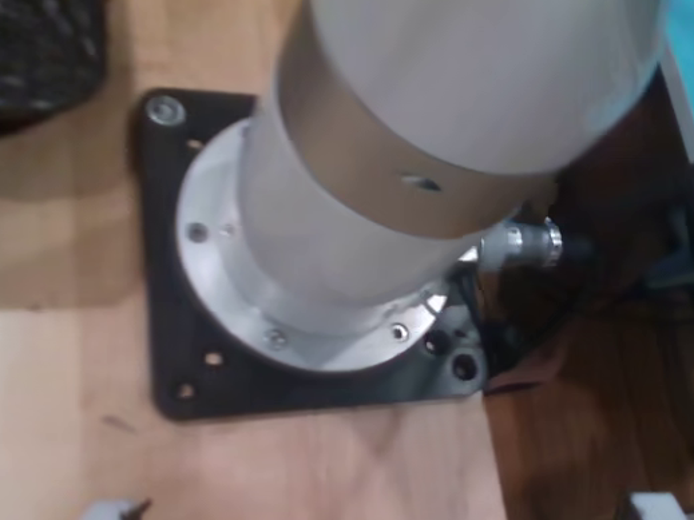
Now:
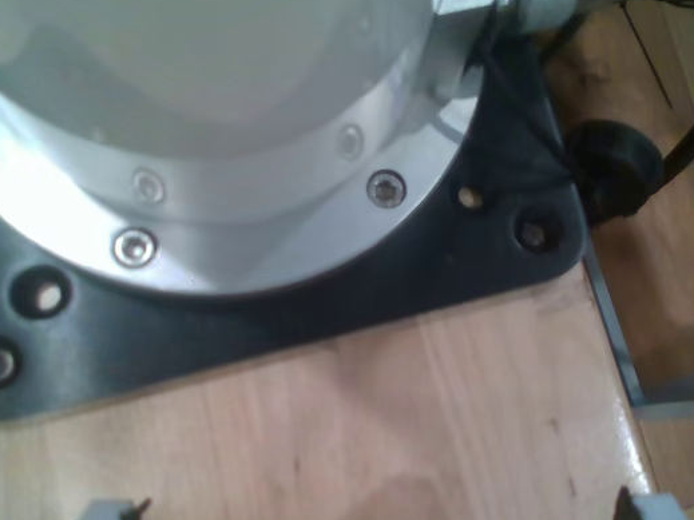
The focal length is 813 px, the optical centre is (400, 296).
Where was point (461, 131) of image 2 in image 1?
[437, 311]
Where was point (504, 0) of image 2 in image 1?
[477, 259]
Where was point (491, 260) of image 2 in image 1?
[439, 379]
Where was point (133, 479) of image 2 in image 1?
[243, 463]
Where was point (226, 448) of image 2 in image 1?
[293, 455]
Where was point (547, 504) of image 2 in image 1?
[452, 514]
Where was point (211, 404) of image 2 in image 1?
[288, 430]
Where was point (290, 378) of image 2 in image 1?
[330, 424]
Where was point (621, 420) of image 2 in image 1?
[493, 475]
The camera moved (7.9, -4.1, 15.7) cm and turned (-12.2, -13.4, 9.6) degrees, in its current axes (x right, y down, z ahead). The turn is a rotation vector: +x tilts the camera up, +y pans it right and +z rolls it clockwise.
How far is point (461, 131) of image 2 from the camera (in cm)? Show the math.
In image 1: (437, 311)
Lens distortion: small
Without the rotation = (437, 311) rotated by (12.2, 13.4, -9.6) degrees = (623, 109)
Disparity in x = 623 - 461 = 162 px
Pixels from centre = 623 - 400 = 223 px
Depth = (focal length * move right - pixels from centre * move ahead) / disparity = (813 * 7.9 - 223 * 15.7) / 162 = (6422.7 - 3501.1) / 162 = 2921.6 / 162 = 18.0 cm
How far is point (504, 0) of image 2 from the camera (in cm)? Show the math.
In image 1: (477, 259)
Lens distortion: small
Without the rotation = (477, 259) rotated by (12.2, 13.4, -9.6) degrees = (660, 44)
Disparity in x = 660 - 504 = 156 px
Pixels from centre = 660 - 400 = 260 px
Depth = (focal length * move right - pixels from centre * move ahead) / disparity = (813 * 7.9 - 260 * 15.7) / 156 = (6422.7 - 4082) / 156 = 2340.7 / 156 = 15.0 cm
